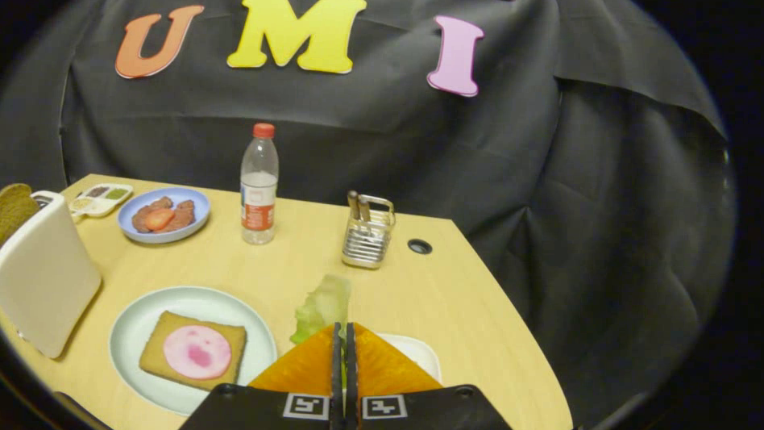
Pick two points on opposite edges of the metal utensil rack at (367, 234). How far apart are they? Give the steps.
Physical size ≈ 7.7 cm
Edge pixels: (346, 228), (390, 233)
Apparent size = √((390 − 346)² + (233 − 228)²) = 44 px
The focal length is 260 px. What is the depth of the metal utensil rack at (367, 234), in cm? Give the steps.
Depth = focal length × physical size / apparent size = 260 × 7.7 / 44 = 45.5 cm
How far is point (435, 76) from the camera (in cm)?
62.6
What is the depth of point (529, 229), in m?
0.747
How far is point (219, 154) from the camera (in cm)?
68.6
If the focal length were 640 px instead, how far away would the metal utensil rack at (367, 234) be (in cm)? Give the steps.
Depth = focal length × physical size / apparent size = 640 × 7.7 / 44 = 112.0 cm
